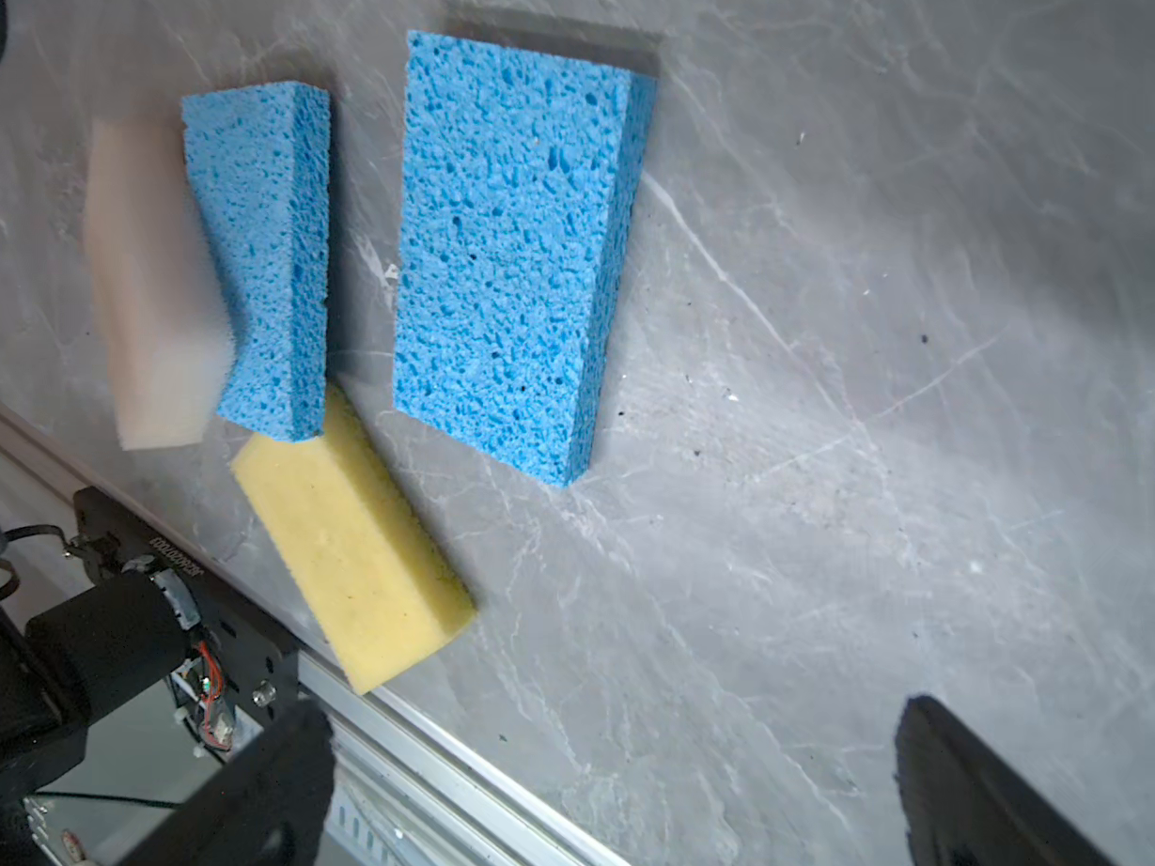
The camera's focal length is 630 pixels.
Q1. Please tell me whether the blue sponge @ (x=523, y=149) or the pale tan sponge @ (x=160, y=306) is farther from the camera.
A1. the pale tan sponge

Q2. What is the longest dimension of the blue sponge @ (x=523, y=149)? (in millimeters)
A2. 119 mm

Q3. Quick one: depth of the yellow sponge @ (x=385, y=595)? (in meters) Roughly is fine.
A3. 0.26 m

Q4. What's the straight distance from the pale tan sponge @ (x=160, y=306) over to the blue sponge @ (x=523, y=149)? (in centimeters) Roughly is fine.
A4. 15 cm

